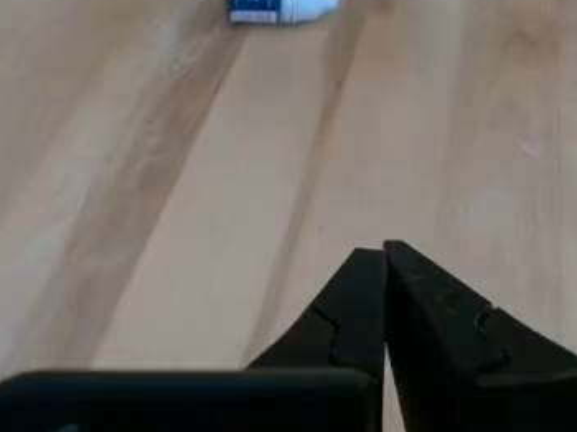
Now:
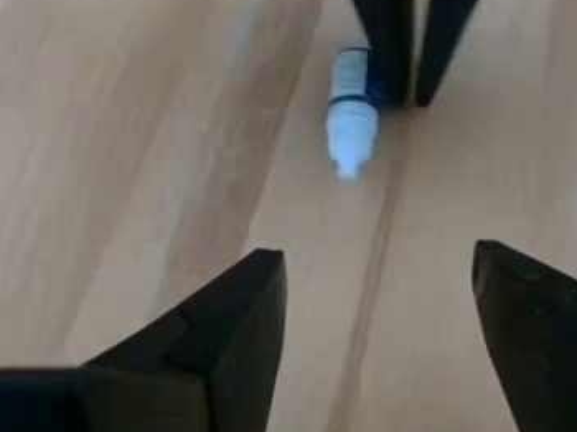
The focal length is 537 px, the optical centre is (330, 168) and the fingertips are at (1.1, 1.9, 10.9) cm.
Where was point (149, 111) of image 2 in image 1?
[64, 95]
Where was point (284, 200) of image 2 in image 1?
[200, 190]
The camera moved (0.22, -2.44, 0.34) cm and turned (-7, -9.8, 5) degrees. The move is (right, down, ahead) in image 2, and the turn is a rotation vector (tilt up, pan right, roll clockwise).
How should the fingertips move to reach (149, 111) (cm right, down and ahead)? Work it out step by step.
In image 1: (64, 95)
Lens distortion: small
Corrected for the turn = (64, 95) rotated by (7, 9.8, -5) degrees = (158, 53)
Shift in y = 53 − 111 = -58 px
Pixels from centre = 53 − 168 = -115 px
Depth = (focal length × move down − pixels from centre × move ahead) ÷ shift = (537 × (-2.44) − (-115) × 0.34) ÷ (-58) = (-1310.28 − (-39.1)) ÷ (-58) = -1271.18 ÷ (-58) = 21.9 cm
Right of the camera = (x − centre x) × depth ÷ focal length = (149 − 330) × 21.9 ÷ 537 = -7.4 cm
Down from the camera = (y − centre y) × depth ÷ focal length = (111 − 168) × 21.9 ÷ 537 = -2.3 cm
Offset = (right, down, depth) − fingertips = (-7.4, -2.3, 21.9) − (1.1, 1.9, 10.9) = (-8.5, -4.2, 11.0) cm
Between the fingers? no
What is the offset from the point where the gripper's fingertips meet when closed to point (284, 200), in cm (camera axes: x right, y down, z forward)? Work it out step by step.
In image 1: (200, 190)
Lens distortion: small
Corrected for the turn = (200, 190) rotated by (7, 9.8, -5) degrees = (294, 132)
Shift in y = 132 − 200 = -68 px
Pixels from centre = 132 − 168 = -36 px
Depth = (focal length × move down − pixels from centre × move ahead) ÷ shift = (537 × (-2.44) − (-36) × 0.34) ÷ (-68) = (-1310.28 − (-12.24)) ÷ (-68) = -1298.04 ÷ (-68) = 19.1 cm
Right of the camera = (x − centre x) × depth ÷ focal length = (284 − 330) × 19.1 ÷ 537 = -1.6 cm
Down from the camera = (y − centre y) × depth ÷ focal length = (200 − 168) × 19.1 ÷ 537 = 1.1 cm
Offset = (right, down, depth) − fingertips = (-1.6, 1.1, 19.1) − (1.1, 1.9, 10.9) = (-2.7, -0.8, 8.2) cm
Between the fingers? no
